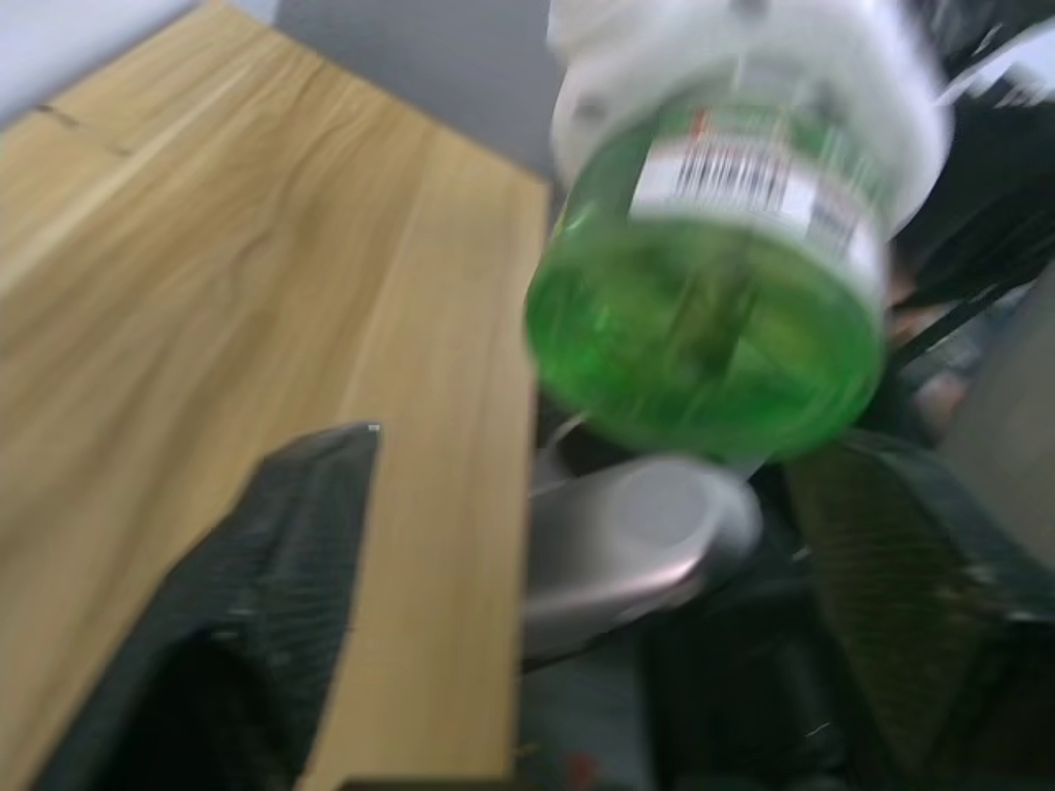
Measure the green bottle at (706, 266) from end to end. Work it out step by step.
True size: about 5.3 cm
Opposite edges: (700, 453), (713, 79)
Apparent size = sqrt((713 - 700)^2 + (453 - 79)^2) = 374 px
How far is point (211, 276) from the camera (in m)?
0.301
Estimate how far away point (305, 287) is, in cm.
33.0
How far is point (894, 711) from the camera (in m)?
0.071
